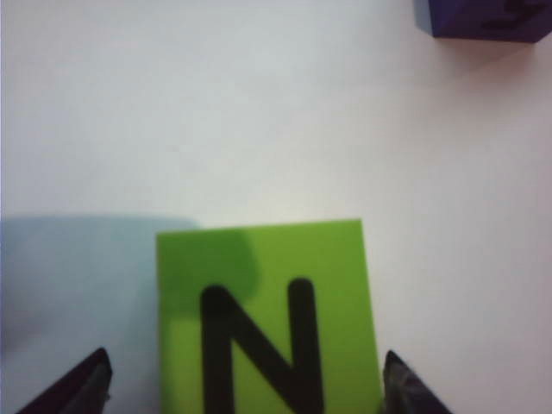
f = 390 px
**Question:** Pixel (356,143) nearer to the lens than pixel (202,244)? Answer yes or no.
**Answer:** no

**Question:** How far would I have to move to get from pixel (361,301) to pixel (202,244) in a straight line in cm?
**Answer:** ~4.0cm

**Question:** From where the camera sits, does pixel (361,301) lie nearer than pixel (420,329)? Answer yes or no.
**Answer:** yes

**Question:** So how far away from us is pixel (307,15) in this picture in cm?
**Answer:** ~15.8cm

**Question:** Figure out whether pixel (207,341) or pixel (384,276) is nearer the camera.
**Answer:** pixel (207,341)

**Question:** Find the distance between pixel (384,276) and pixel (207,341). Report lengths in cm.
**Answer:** ~8.1cm

